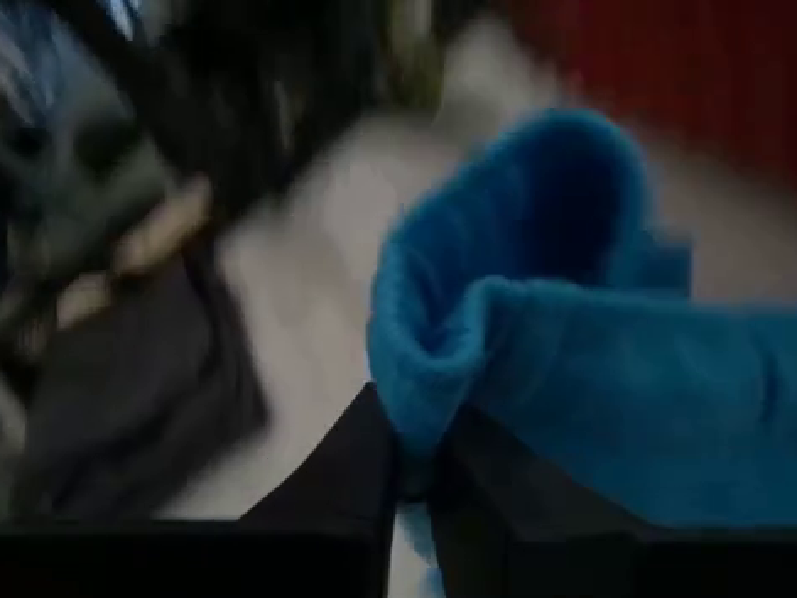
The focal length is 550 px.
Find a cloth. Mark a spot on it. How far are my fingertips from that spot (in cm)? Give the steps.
Where the fingertips would meet: at (404, 399), depth: about 10.9 cm
Cloth: at (149, 399), depth: about 48.4 cm
Ahead = object depth - fingertip depth = 48.4 - 10.9 = 37.5 cm
Right of the fingertips: about -18.9 cm
Down from the fingertips: about 6.4 cm
Total distance = sqrt(ahead^2 + right^2 + down^2) = sqrt(37.5^2 + (-18.9)^2 + 6.4^2) = 42.5 cm
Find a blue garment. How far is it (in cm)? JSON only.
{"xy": [708, 407], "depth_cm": 12.5}
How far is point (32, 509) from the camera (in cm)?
46.2
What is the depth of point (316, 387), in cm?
46.6
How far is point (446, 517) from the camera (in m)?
0.09
